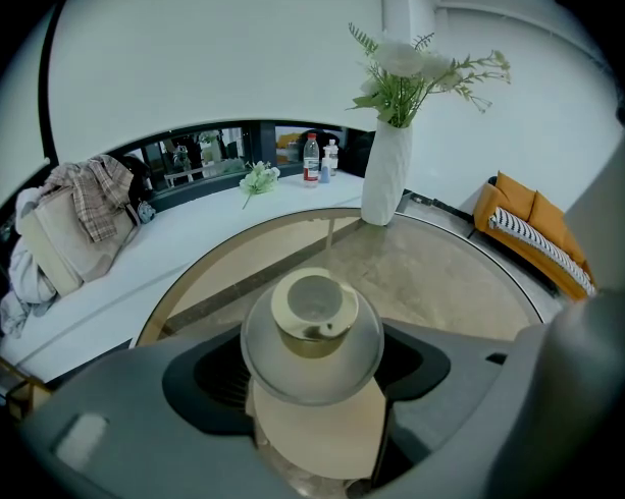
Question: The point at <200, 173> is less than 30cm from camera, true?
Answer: no

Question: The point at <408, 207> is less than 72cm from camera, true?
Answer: no

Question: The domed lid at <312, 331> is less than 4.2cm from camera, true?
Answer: no

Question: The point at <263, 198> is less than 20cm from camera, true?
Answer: no

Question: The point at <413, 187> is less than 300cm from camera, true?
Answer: yes

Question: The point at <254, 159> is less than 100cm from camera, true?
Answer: yes

